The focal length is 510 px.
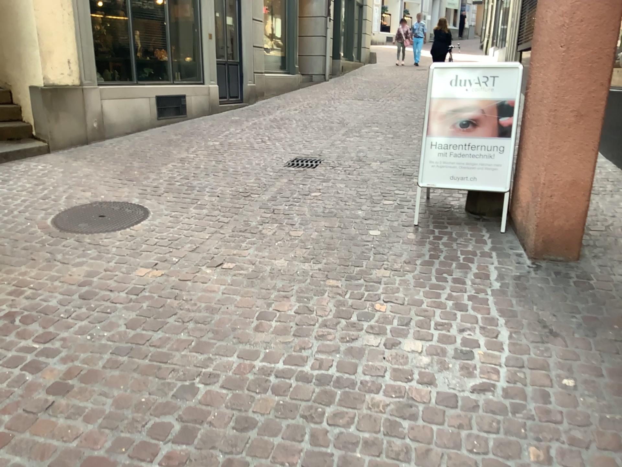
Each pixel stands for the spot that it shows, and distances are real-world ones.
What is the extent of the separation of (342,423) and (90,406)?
101cm

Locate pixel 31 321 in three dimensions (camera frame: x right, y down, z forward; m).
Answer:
(-1.42, 0.45, 2.67)

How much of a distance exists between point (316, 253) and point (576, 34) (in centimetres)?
197

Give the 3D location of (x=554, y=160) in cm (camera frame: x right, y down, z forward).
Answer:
(146, -43, 302)

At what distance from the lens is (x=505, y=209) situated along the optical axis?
3684mm

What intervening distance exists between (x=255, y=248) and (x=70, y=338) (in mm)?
1358

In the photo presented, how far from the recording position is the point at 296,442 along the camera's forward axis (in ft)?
6.09

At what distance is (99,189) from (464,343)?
3679mm

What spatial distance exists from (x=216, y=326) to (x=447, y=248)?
65.2 inches

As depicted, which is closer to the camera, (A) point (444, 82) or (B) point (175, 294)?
(B) point (175, 294)

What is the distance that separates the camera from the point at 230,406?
2047mm

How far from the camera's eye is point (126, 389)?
216 cm

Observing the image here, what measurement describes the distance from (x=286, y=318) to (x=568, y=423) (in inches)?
52.5

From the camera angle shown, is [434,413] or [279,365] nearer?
[434,413]

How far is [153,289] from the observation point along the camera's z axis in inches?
118

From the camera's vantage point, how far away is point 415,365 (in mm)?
2256

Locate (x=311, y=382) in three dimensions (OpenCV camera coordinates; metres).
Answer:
(0.02, 0.63, 2.18)

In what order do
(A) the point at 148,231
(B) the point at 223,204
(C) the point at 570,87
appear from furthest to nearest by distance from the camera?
1. (B) the point at 223,204
2. (A) the point at 148,231
3. (C) the point at 570,87

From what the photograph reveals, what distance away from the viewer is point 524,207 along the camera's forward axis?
3189 mm

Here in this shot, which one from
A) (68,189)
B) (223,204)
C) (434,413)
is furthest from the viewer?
(68,189)

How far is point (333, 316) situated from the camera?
2.66 meters

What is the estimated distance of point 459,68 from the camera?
12.1 ft
